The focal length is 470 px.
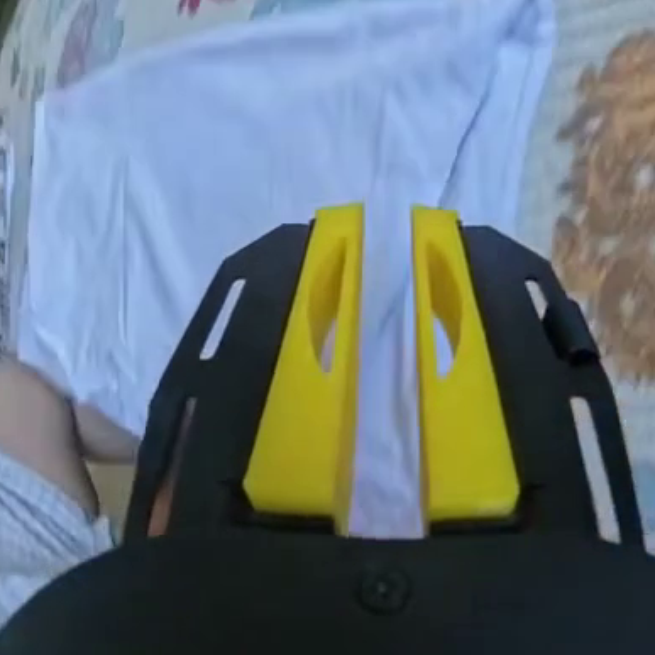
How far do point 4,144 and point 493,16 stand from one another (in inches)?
31.47

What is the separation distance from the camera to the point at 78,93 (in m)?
0.502

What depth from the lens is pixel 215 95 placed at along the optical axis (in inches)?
13.52

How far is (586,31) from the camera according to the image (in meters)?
0.181

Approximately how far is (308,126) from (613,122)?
0.188 meters

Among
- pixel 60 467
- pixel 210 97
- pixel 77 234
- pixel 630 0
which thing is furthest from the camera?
pixel 60 467

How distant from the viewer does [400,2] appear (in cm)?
24.0

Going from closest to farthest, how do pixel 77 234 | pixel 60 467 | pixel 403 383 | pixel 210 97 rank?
pixel 403 383 < pixel 210 97 < pixel 77 234 < pixel 60 467

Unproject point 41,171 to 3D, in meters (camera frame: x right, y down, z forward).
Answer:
(-0.405, -0.194, 0.578)

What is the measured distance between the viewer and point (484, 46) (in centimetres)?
21.5

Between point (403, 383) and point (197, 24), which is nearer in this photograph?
point (403, 383)

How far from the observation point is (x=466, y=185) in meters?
0.236

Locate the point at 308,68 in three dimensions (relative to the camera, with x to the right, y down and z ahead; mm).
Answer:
(-15, -171, 286)

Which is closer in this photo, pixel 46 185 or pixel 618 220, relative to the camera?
pixel 618 220

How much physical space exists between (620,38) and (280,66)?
0.225 metres

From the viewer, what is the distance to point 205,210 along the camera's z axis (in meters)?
0.359

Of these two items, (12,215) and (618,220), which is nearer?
(618,220)

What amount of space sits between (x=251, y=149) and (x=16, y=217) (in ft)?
1.873

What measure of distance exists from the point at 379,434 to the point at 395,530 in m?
0.064

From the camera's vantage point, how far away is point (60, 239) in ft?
1.776

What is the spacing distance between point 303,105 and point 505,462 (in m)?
0.283

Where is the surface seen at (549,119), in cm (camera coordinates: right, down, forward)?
(11.1, -10.0, 20.3)

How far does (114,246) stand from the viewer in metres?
0.454
